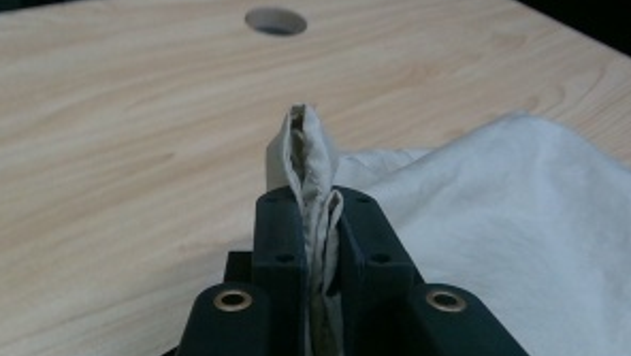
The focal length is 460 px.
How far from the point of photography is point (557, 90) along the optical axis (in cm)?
35.7

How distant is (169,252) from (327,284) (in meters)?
0.127

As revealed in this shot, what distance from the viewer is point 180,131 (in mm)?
253

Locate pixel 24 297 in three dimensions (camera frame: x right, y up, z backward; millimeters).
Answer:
(-113, -46, -167)

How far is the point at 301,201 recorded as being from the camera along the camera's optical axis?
0.096m

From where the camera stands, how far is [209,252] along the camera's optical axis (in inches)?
7.81

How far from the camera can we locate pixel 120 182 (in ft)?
0.713

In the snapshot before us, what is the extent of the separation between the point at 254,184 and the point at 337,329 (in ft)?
0.516

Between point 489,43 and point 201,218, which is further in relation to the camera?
point 489,43

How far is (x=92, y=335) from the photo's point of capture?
16.2 cm

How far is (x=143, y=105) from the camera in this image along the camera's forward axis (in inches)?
10.37

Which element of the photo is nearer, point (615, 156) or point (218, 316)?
point (218, 316)

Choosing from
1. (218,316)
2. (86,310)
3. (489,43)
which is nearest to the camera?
(218,316)

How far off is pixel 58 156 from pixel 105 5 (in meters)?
0.174

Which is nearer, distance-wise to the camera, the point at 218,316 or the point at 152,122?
the point at 218,316

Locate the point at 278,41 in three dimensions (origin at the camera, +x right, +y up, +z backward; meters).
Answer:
(-0.028, 0.101, -0.343)

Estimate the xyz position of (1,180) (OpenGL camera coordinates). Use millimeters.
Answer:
(-150, -1, -205)

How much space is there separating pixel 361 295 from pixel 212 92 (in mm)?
233

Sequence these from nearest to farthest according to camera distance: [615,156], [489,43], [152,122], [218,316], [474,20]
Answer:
[218,316] < [152,122] < [615,156] < [489,43] < [474,20]

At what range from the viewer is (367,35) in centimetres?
37.2

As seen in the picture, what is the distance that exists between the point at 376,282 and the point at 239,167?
0.176 metres

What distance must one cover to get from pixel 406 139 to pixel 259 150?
90 millimetres

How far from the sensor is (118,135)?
24.1 cm
